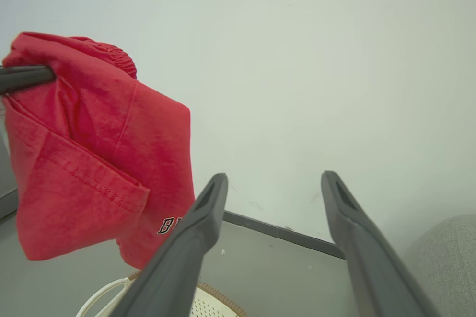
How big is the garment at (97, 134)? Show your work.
True span ~ 15.5 cm
Opposite edges: (92, 40), (103, 240)
Apparent span = sqrt((103 - 92)**2 + (240 - 40)**2) = 200 px
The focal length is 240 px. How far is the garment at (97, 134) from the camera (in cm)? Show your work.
Distance = focal length * true span / apparent span = 240 * 15.5 / 200 = 18.6 cm
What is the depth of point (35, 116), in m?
0.155
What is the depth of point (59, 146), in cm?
15.4
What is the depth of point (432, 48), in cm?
33.9
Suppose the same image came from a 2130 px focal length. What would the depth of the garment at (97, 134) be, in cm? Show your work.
Distance = focal length * true span / apparent span = 2130 * 15.5 / 200 = 165.1 cm
